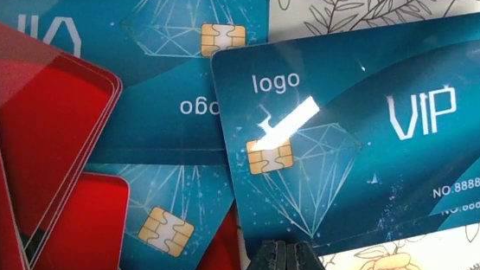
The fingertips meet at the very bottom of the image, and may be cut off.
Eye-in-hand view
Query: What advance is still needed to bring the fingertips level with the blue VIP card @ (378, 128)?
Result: 0.018 metres
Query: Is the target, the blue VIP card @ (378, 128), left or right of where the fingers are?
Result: right
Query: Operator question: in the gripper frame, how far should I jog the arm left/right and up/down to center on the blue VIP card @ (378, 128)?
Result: 0.024 metres right, 0.029 metres up
